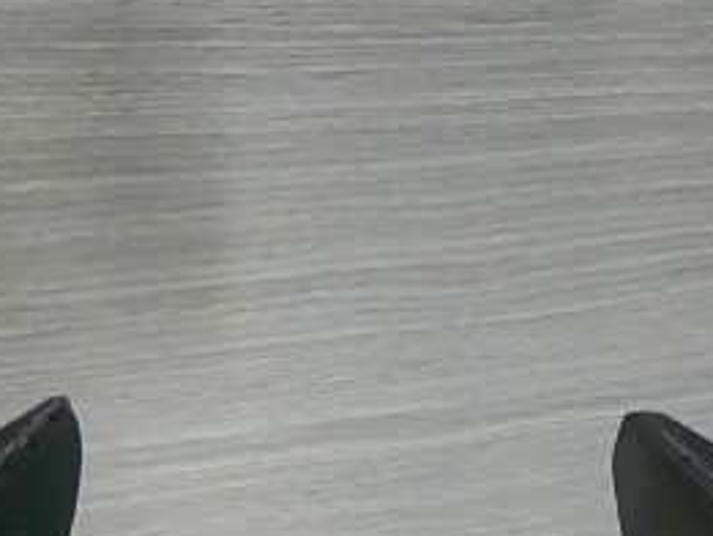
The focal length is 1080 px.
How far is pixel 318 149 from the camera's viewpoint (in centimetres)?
31.6

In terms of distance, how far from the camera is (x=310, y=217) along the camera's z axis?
0.318 meters

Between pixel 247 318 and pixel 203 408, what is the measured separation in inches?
1.16

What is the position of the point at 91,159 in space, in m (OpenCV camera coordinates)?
(-0.073, -0.030, 0.298)

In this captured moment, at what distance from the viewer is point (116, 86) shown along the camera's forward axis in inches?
11.72

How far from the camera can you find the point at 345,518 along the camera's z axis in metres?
0.333

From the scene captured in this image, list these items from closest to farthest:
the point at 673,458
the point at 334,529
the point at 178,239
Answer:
the point at 673,458 → the point at 178,239 → the point at 334,529

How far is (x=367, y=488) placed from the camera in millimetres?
334

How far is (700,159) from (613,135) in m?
0.034

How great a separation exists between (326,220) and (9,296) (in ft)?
0.302

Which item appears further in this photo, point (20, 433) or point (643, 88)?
point (643, 88)

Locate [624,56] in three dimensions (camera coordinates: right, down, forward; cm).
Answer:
(8.5, -6.7, 34.1)

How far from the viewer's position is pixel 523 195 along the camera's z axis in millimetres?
337

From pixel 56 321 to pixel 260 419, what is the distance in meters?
0.066

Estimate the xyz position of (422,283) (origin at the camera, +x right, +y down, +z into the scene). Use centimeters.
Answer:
(2.0, 0.5, 33.0)

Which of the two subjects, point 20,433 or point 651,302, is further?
point 651,302

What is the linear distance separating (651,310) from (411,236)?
0.292 ft

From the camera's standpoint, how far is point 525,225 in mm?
338

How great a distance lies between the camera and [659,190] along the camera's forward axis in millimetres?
350

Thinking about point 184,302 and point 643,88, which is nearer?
point 184,302

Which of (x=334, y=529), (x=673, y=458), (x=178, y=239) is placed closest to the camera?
(x=673, y=458)

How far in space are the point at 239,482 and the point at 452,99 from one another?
5.19 inches

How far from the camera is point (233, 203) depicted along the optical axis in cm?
31.1
